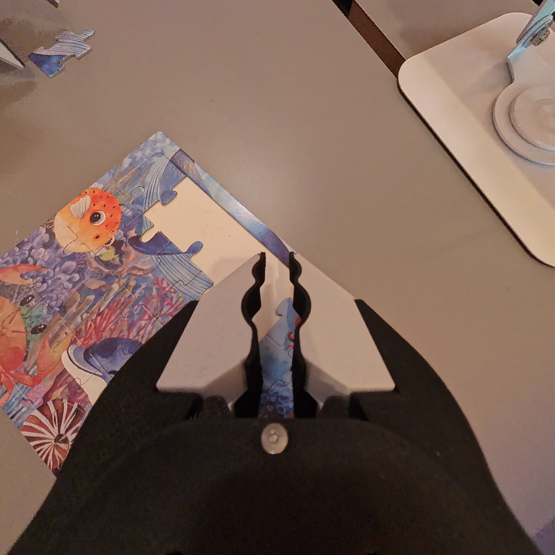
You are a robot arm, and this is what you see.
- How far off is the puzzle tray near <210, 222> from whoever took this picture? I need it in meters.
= 0.187
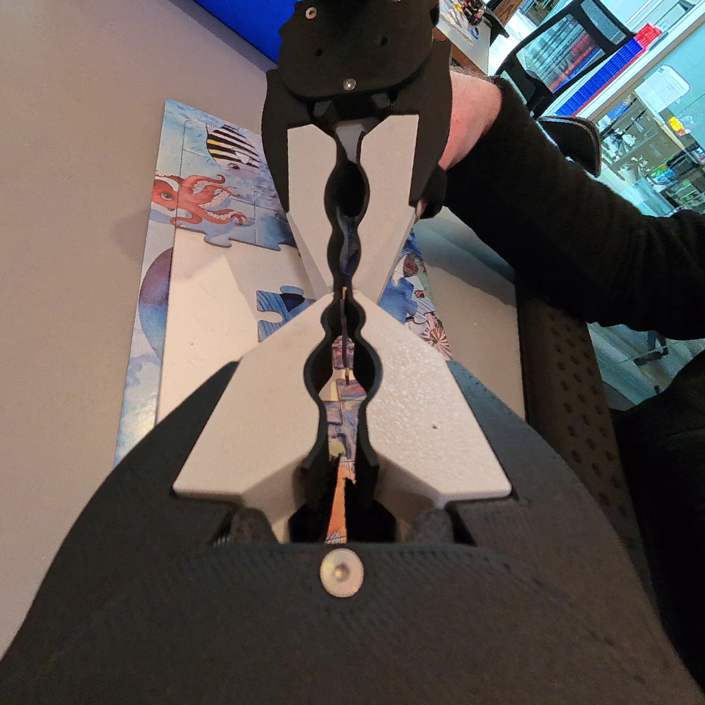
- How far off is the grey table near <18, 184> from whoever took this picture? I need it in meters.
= 0.161
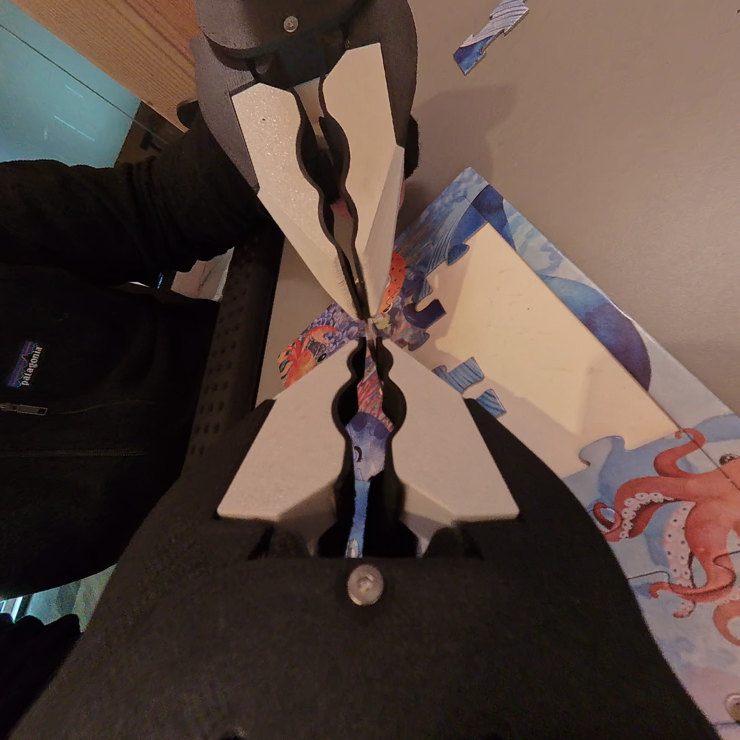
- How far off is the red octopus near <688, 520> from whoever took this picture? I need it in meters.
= 0.100
